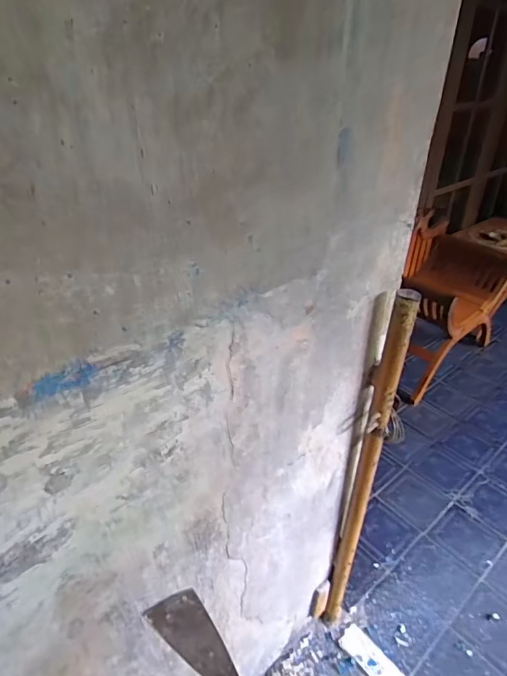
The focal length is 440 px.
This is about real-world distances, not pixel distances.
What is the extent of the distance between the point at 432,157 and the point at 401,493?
1.486 metres

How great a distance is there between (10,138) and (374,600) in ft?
4.814

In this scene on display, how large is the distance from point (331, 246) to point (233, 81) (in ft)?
0.779

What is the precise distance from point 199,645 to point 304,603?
0.810 metres

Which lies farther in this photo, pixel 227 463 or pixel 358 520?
pixel 358 520

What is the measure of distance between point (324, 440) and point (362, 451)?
0.138m

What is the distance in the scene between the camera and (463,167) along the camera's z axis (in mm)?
2227

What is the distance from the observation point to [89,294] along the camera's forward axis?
372 mm

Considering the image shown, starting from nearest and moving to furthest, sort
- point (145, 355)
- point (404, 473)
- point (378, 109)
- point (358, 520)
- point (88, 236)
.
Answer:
1. point (88, 236)
2. point (145, 355)
3. point (378, 109)
4. point (358, 520)
5. point (404, 473)

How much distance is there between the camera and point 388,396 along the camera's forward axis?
0.782 m

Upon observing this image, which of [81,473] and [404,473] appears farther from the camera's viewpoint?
[404,473]

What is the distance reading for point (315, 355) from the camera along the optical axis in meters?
0.653

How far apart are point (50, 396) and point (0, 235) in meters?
0.147

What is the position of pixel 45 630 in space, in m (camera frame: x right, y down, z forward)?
(-0.248, 0.348, 0.522)

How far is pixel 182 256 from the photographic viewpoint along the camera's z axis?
419 mm

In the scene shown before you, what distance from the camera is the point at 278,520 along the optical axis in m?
0.811

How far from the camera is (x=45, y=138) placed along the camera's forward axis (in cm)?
30.3

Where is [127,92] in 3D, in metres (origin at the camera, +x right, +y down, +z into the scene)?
(-0.094, -0.182, 0.326)

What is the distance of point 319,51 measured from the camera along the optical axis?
42.2 centimetres

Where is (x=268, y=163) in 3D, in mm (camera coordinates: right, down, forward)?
(15, -175, 440)

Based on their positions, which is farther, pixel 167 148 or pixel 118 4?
pixel 167 148

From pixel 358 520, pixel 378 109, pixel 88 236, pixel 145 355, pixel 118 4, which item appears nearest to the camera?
pixel 118 4

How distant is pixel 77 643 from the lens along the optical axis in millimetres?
580
